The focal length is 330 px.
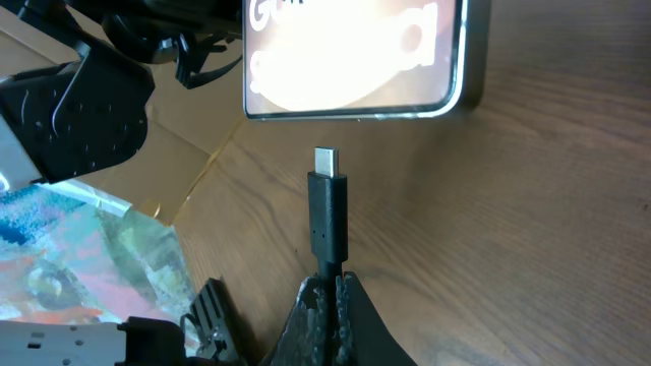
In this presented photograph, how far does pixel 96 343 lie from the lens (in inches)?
10.81

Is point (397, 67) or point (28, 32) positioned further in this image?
point (28, 32)

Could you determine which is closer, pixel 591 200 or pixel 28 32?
pixel 591 200

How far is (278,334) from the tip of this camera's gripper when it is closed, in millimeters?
355

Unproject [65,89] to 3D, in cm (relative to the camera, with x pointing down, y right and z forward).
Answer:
(-4.8, -13.4, 17.0)

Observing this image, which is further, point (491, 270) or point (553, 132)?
point (553, 132)

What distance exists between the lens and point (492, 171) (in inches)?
12.67

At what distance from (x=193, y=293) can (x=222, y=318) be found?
0.543 ft

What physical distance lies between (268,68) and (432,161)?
31.6 centimetres

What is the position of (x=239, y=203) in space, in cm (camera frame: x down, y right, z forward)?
(4.4, -16.1, 64.1)

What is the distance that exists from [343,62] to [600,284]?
0.863 feet

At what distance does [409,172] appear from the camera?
393 mm

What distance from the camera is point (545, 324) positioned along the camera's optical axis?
237mm

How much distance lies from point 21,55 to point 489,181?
775 millimetres

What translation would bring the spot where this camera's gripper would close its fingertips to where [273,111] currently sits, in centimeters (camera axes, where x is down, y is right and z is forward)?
(-5.5, -1.4, 0.1)

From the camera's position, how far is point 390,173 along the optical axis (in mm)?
412

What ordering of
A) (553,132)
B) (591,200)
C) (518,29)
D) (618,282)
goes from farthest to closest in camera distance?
(518,29) > (553,132) > (591,200) > (618,282)

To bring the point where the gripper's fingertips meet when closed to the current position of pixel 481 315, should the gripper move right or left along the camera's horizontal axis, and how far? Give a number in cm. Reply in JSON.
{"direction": "right", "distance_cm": 13.0}

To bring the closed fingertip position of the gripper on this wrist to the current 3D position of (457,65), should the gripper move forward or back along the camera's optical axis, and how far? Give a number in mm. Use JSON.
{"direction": "back", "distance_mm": 39}

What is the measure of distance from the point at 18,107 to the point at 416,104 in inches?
7.87

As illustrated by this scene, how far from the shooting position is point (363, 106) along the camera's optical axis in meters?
0.070

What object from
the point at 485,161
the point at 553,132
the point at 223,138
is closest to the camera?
the point at 553,132

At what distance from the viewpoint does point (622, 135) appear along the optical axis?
0.263 metres

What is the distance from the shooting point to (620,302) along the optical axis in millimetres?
217

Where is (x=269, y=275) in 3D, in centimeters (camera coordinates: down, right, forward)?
(13.5, -7.7, 47.6)

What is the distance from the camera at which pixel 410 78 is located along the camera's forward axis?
6.2 centimetres

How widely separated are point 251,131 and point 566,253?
649 millimetres
